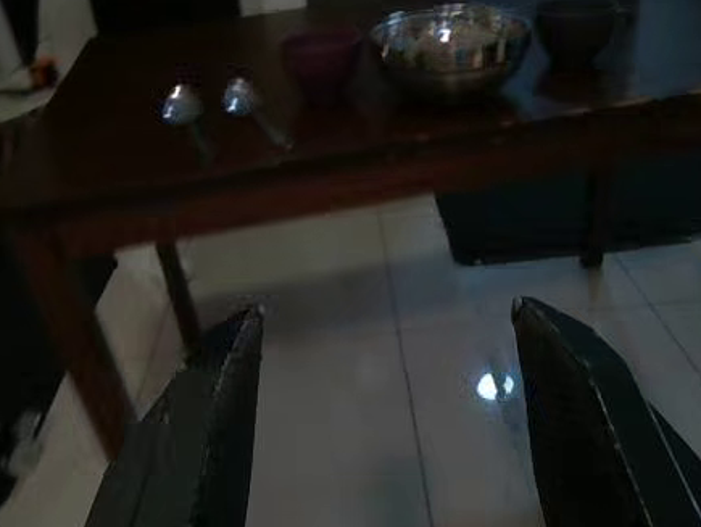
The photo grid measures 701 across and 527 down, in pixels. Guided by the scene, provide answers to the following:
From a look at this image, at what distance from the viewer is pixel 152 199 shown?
25.40 inches

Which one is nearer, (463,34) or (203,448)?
(203,448)

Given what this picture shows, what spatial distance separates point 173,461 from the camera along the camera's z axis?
75 millimetres

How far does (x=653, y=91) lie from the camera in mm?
701

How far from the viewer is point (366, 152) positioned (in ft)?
2.15

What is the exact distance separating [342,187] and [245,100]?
181 millimetres

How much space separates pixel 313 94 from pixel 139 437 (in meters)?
0.71

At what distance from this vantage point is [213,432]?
0.258 ft

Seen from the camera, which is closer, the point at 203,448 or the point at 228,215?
the point at 203,448

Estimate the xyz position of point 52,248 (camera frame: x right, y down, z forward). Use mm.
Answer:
(-300, -15, 653)

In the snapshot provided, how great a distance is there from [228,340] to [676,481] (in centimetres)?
5.9

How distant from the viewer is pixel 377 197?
26.55 inches

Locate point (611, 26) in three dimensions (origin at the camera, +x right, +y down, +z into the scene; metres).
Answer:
(0.300, -0.273, 0.751)

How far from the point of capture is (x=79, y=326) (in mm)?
704

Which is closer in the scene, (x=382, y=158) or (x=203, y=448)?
(x=203, y=448)

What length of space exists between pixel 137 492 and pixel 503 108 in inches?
26.66

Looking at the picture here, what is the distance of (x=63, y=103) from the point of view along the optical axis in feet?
2.77

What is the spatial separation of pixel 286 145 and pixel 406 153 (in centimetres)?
12.6

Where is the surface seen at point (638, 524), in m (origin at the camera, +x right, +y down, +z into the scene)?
(0.030, 0.027, 0.070)

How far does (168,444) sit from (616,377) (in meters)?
0.06

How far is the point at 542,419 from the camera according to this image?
10.0cm
